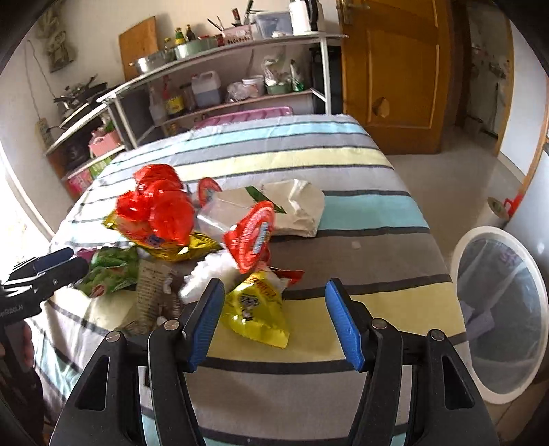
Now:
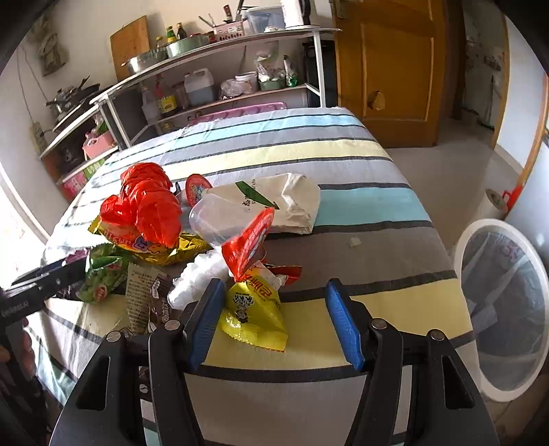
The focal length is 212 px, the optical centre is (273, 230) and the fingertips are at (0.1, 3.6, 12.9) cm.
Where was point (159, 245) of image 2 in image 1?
[170, 243]
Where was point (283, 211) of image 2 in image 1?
[289, 215]
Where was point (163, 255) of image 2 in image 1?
[173, 253]
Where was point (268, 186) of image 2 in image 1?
[275, 191]
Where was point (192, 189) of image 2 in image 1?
[203, 192]
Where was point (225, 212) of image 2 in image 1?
[235, 214]
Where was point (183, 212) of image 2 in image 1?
[195, 213]
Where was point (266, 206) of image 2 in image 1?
[273, 209]
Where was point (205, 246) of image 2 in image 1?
[214, 246]
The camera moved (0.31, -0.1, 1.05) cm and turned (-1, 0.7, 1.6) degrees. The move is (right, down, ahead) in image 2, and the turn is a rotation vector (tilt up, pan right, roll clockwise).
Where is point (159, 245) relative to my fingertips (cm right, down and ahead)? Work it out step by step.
Same point in image 1: (170, 243)
Lens distortion: too large to triangulate
Depth ≈ 14.6 cm
Right of the camera ≈ -8.8 cm
Down from the camera ≈ 1.2 cm
Offset = (right, down, depth) − fingertips = (-8.8, 1.2, 14.6) − (0.1, 3.6, 12.9) = (-8.9, -2.4, 1.7) cm
Would the fingertips close on that exact spot? no
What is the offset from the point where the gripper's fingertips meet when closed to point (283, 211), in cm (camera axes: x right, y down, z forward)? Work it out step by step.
Same point in image 1: (289, 215)
Lens distortion: small
Without the rotation = (289, 215) rotated by (1, -0.7, -1.6) degrees = (286, 211)
Shift in x = 286 − 283 = 3 px, too small to triangulate
Depth ≈ 15.0 cm
Right of the camera = (x − centre x) × depth ÷ focal length = (283 − 273) × 15.0 ÷ 212 = 0.7 cm
Down from the camera = (y − centre y) × depth ÷ focal length = (211 − 230) × 15.0 ÷ 212 = -1.3 cm
Offset = (right, down, depth) − fingertips = (0.7, -1.3, 15.0) − (0.1, 3.6, 12.9) = (0.6, -4.9, 2.1) cm
Would the fingertips close on that exact spot? no
